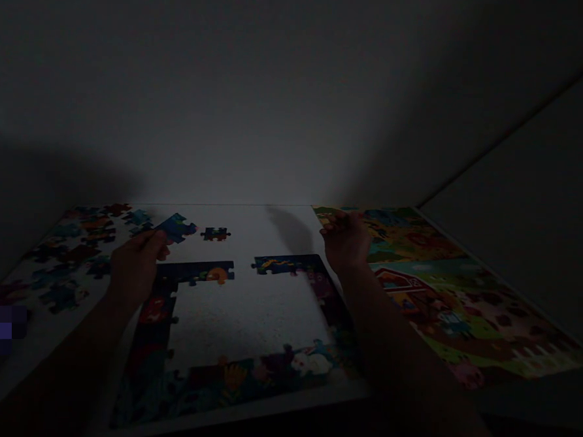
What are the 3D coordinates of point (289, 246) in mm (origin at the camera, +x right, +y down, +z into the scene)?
(-8, 79, 426)

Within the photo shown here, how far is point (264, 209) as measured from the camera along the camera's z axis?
1.720ft

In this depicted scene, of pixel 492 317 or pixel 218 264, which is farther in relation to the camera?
pixel 492 317

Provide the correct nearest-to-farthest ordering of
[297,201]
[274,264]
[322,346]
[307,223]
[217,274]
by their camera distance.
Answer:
1. [322,346]
2. [217,274]
3. [274,264]
4. [307,223]
5. [297,201]

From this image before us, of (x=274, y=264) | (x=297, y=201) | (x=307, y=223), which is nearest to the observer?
(x=274, y=264)

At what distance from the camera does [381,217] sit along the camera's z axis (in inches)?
23.71

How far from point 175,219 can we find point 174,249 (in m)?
0.11

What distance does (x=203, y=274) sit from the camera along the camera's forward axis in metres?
0.33

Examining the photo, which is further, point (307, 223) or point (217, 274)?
point (307, 223)

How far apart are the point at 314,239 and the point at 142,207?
0.41 meters

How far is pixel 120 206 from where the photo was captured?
0.41 m

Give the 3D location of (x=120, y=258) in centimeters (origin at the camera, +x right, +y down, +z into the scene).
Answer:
(-22.0, 6.9, 23.0)

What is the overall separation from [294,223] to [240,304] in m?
0.26

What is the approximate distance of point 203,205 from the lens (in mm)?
486

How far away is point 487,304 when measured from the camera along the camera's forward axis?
43.1 centimetres

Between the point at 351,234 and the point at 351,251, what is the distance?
0.04 metres

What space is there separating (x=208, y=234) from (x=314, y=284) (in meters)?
0.24

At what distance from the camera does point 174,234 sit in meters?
0.28

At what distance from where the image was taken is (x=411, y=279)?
436 mm

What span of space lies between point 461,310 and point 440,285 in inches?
2.25

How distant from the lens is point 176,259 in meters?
0.34

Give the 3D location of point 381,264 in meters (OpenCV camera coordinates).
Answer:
(0.178, 0.126, 0.449)

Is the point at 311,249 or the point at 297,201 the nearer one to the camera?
the point at 311,249
